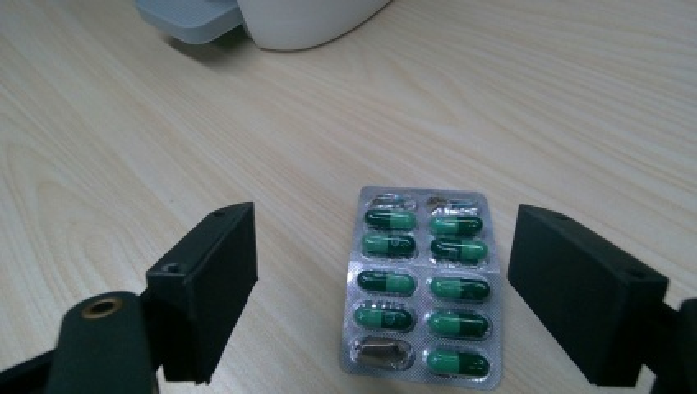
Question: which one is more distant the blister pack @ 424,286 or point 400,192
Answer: Point 400,192

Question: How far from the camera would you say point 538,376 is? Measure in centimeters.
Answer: Approx. 12.1 cm

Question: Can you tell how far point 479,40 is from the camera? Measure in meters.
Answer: Approx. 0.217 m

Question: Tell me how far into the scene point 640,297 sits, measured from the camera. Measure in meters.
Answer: Approx. 0.061 m

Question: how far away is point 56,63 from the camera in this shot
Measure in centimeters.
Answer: Approx. 23.9 cm

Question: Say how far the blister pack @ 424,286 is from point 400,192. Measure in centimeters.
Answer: Approx. 4.5 cm

